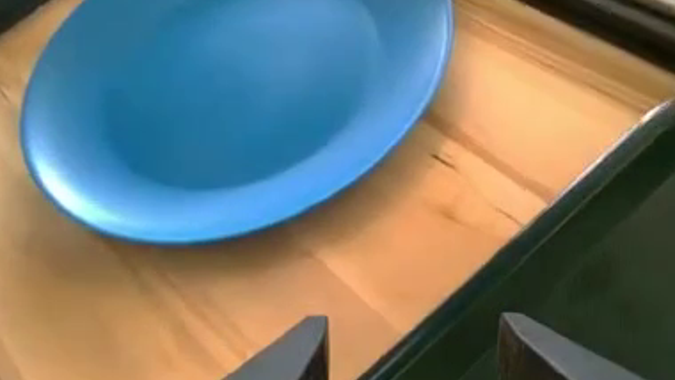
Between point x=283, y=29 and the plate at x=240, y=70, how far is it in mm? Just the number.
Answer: 38
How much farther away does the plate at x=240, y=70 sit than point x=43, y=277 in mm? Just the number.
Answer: 52
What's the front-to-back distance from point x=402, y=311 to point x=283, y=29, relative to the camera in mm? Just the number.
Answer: 114
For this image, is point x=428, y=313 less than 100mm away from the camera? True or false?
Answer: false
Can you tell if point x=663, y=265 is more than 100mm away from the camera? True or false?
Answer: true
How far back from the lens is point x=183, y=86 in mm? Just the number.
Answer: 349
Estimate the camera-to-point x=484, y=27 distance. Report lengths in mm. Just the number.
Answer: 327
